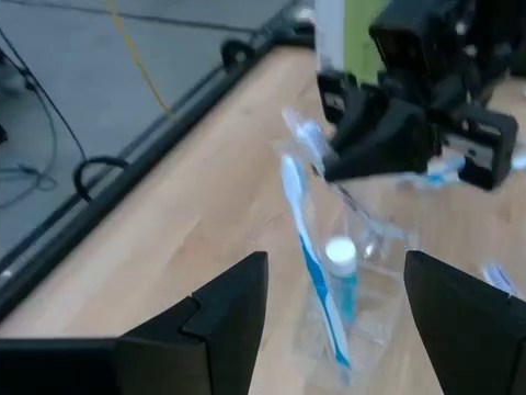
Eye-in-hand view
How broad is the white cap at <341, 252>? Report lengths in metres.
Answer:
about 0.021 metres
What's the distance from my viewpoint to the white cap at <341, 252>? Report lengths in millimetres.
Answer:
about 263 millimetres
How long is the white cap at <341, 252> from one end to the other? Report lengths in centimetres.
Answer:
about 2.9 centimetres
